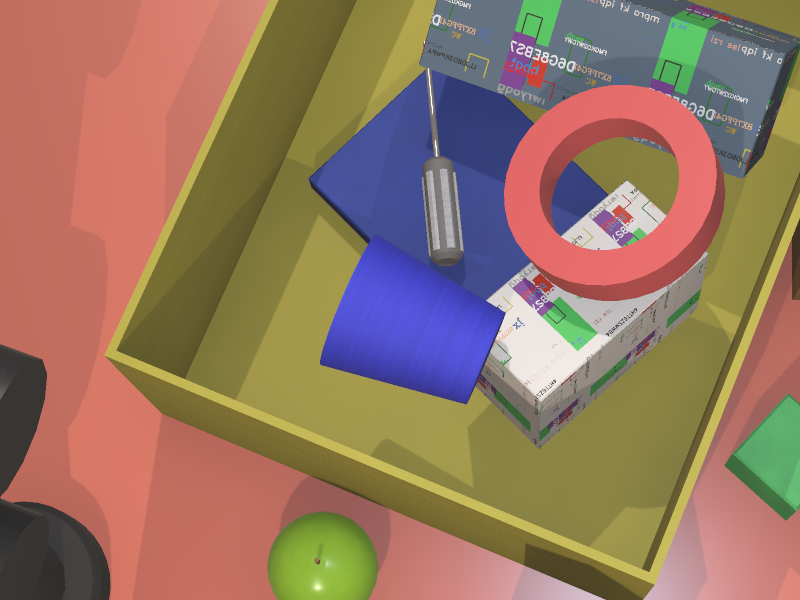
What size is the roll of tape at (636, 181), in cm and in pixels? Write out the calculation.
True size ~ 11.4 cm
Edges: (517, 241), (711, 144)
Size in the image = sqrt((711 - 517)**2 + (241 - 144)**2) = 217 px
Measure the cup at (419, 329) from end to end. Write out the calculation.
True size ~ 7.9 cm
Edges: (343, 297), (486, 358)
Size in the image = sqrt((486 - 343)**2 + (358 - 297)**2) = 155 px
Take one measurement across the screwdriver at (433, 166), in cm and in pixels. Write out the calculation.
True size ~ 1.8 cm
Edges: (422, 168), (453, 165)
Size in the image = sqrt((453 - 422)**2 + (168 - 165)**2) = 31 px
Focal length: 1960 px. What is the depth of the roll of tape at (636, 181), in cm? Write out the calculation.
Depth = focal length * true size / size in the image = 1960 * 11.4 / 217 = 103.0 cm
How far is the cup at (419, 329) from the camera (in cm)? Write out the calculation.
Depth = focal length * true size / size in the image = 1960 * 7.9 / 155 = 99.9 cm
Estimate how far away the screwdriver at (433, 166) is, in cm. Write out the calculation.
Depth = focal length * true size / size in the image = 1960 * 1.8 / 31 = 113.8 cm
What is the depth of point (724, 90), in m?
1.067
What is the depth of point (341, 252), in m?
1.180
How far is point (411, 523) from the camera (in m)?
1.143
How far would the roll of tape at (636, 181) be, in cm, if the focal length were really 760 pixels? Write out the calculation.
Depth = focal length * true size / size in the image = 760 * 11.4 / 217 = 39.9 cm
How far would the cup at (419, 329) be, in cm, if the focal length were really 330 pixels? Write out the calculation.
Depth = focal length * true size / size in the image = 330 * 7.9 / 155 = 16.8 cm
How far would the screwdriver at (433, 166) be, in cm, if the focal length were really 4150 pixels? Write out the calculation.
Depth = focal length * true size / size in the image = 4150 * 1.8 / 31 = 241.0 cm
